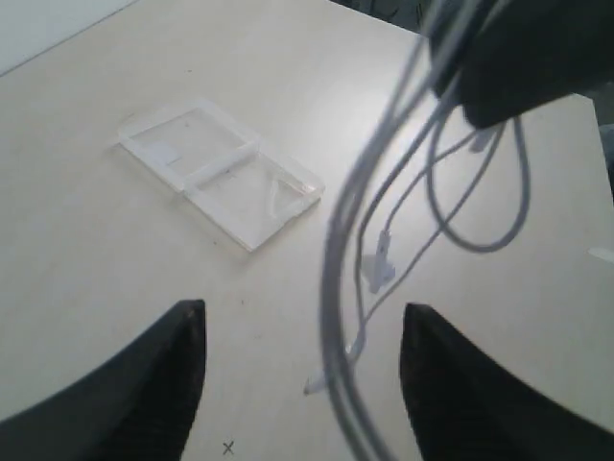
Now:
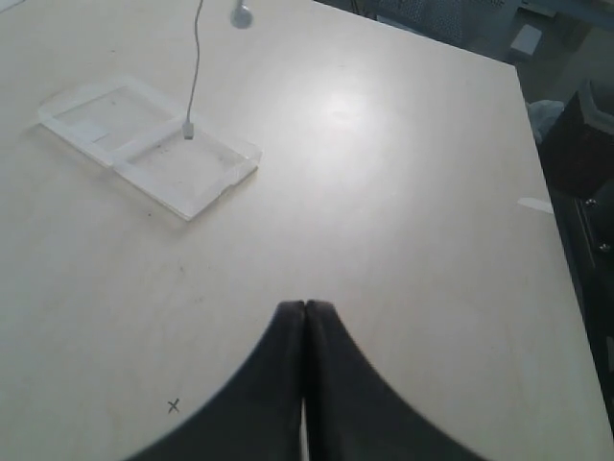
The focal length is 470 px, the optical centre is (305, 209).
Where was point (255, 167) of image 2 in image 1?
[318, 198]
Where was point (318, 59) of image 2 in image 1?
[386, 84]
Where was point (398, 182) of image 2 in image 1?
[462, 224]
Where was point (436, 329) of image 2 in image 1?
hidden
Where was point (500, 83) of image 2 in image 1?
[576, 118]
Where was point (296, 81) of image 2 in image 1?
[363, 108]
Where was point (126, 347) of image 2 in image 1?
hidden
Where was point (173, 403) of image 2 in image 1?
[228, 445]
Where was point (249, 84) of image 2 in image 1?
[317, 110]
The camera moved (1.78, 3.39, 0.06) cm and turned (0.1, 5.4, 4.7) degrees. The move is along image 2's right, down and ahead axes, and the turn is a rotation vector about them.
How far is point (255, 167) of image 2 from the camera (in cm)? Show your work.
Same point in image 1: (318, 198)
Lens distortion: small
With the camera's turn undone = (318, 198) rotated by (-0.1, -5.4, -4.7) degrees = (273, 200)
Disparity in y = 200 - 167 = 33 px
Pixels from centre = 200 - 209 = -9 px
Depth = (focal length · move down - pixels from centre · move ahead) / disparity = (470 · 3.39 - (-9) · 0.06) / 33 = (1593.3 - (-0.54)) / 33 = 1593.84 / 33 = 48.3 cm
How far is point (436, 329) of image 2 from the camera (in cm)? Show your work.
Same point in image 1: hidden, so can't triangulate
Depth ≈ 38.2 cm
